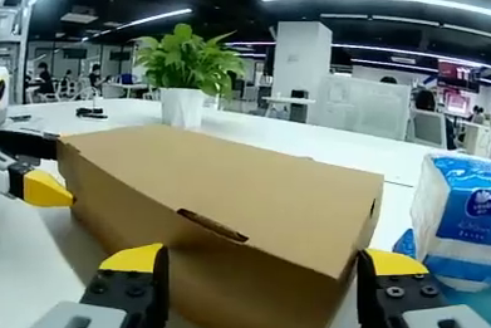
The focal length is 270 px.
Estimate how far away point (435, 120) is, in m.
2.04
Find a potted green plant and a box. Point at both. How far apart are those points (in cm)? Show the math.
Potted green plant: at (187, 65), depth ≈ 77.2 cm
Box: at (263, 228), depth ≈ 11.0 cm
Difference across the image ≈ 32.2 cm
Depth difference = 77.2 − 11.0 = 66.2 cm
Total distance = √(difference across the image² + depth difference²) = √(32.2² + 66.2²) = 73.6 cm
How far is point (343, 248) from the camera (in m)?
0.10
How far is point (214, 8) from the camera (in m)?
4.85
